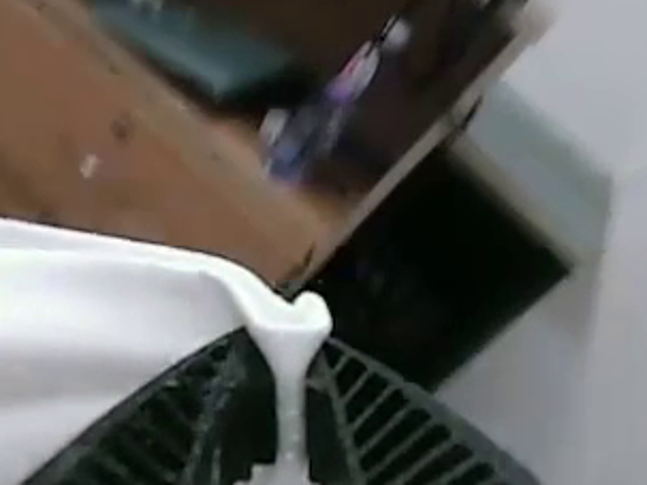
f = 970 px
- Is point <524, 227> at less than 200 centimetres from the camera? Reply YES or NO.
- YES
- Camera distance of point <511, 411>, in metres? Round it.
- Looks like 1.59 metres.
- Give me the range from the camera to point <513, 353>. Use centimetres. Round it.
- Close to 168 centimetres.
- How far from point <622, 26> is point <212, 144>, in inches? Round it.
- Best guess: 37 inches.
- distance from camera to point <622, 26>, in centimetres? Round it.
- The camera is 165 centimetres from point <622, 26>.
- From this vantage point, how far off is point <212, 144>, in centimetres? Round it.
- Point <212, 144> sits about 99 centimetres away.
